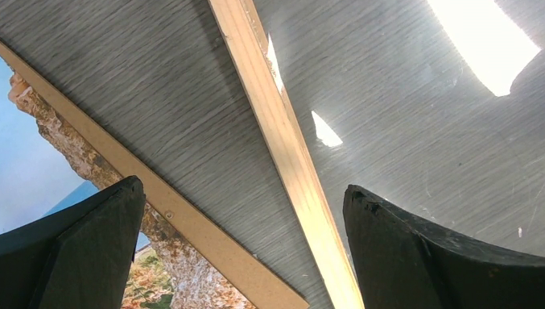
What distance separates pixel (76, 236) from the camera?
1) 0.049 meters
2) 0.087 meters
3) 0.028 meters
2)
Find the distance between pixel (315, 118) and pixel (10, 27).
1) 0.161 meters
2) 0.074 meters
1)
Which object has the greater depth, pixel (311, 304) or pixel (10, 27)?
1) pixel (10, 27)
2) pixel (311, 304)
2)
